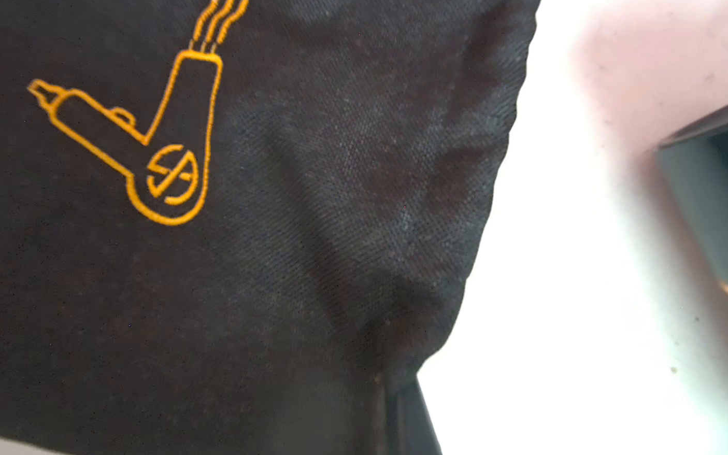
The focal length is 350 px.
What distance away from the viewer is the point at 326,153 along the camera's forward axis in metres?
0.10

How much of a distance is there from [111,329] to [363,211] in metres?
0.09

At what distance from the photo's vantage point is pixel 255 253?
0.11 meters

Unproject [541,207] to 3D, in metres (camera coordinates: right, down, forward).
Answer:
(0.061, -0.007, 0.114)

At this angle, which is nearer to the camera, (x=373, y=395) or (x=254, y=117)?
(x=373, y=395)

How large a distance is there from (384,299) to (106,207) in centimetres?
9.3

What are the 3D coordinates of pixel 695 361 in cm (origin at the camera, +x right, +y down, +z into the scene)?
(11.4, 4.3, 11.5)

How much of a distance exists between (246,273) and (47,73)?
0.292ft

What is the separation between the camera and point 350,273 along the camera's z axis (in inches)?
4.08

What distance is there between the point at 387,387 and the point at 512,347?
5.5cm

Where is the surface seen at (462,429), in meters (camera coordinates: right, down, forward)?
(0.034, 0.064, 0.123)

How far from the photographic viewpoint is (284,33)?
106 millimetres

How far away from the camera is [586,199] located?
0.370 ft

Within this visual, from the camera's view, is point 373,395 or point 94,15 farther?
point 94,15

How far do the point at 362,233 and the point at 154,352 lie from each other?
74 millimetres

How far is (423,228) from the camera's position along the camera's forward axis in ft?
0.33

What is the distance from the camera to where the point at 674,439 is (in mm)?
118

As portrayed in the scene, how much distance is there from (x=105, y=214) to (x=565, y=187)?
0.496ft

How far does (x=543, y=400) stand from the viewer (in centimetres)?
12.0

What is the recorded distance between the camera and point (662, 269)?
4.45 inches
